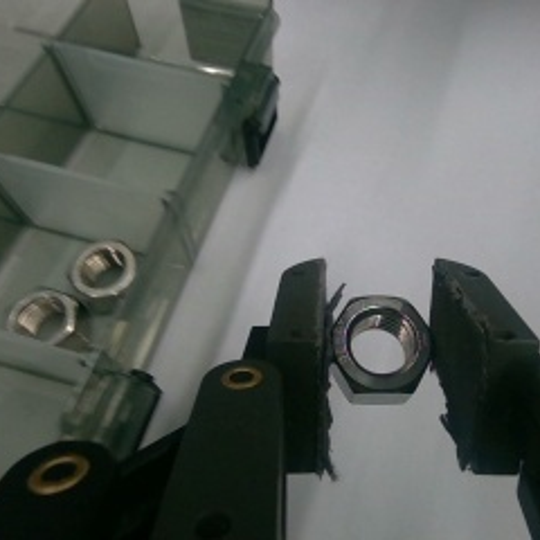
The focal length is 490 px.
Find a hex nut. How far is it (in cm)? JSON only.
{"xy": [43, 318], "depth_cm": 15.8}
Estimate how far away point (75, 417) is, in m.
0.113
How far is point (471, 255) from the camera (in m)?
0.188
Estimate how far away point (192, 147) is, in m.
0.193
